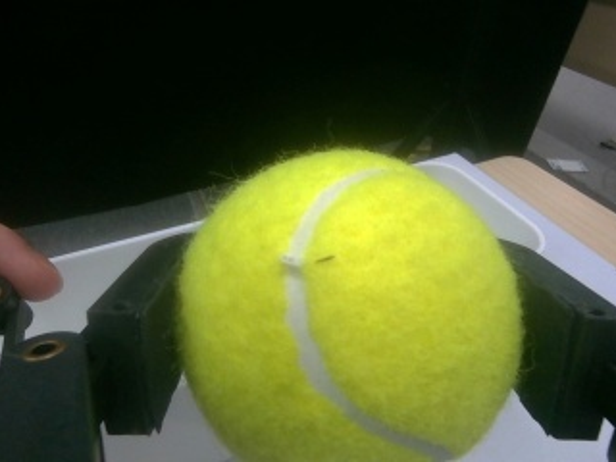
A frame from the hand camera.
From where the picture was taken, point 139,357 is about 63 mm away.
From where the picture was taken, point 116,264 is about 218 mm away.
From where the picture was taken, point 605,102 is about 2187 mm away.
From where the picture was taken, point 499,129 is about 1413 mm away.
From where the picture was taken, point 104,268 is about 216 mm away.
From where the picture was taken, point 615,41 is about 1403 mm away.
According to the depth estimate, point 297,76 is 1172 mm from the camera.
